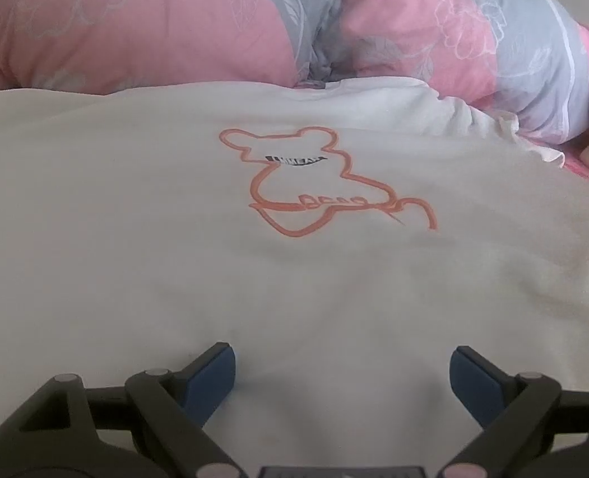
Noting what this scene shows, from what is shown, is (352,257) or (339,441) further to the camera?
(352,257)

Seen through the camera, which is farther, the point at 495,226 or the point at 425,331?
the point at 495,226

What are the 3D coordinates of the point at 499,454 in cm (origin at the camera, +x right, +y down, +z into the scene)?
(3.4, 3.7, 5.8)

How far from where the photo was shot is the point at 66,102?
0.270 meters

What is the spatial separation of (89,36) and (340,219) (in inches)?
10.95

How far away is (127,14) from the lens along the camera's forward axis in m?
0.311

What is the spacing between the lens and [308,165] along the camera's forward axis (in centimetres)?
28.6

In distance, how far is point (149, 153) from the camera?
9.99 inches

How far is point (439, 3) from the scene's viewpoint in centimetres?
42.0

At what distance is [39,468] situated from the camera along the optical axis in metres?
0.053

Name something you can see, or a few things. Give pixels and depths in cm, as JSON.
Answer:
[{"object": "cream sweatshirt", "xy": [282, 276], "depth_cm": 18.4}]

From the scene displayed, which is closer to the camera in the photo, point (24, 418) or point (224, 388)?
point (24, 418)

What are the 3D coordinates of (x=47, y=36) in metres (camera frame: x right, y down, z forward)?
(-0.224, -0.179, 0.290)

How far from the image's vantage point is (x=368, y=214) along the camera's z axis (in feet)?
0.794

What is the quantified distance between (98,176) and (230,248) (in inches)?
3.77

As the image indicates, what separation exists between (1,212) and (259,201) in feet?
0.470

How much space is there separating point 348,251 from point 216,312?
79 mm

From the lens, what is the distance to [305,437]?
0.394 ft
